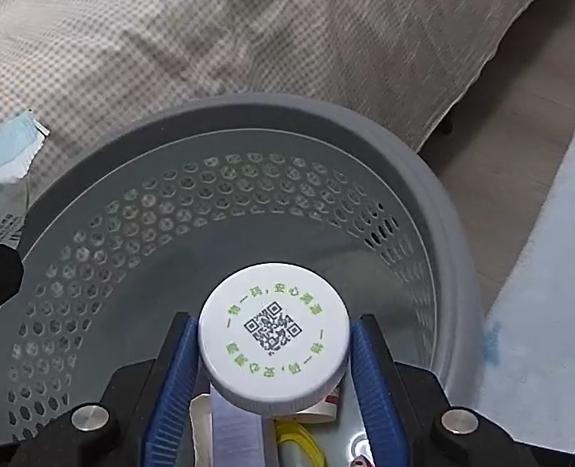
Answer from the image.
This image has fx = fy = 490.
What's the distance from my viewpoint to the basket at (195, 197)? 319 millimeters.
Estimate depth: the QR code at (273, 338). 119 millimeters.
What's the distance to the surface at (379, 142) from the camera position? 213 millimeters.
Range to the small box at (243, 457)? 349 millimeters.
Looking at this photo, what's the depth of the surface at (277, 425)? 390 millimeters.
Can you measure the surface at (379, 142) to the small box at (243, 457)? 262 millimeters.
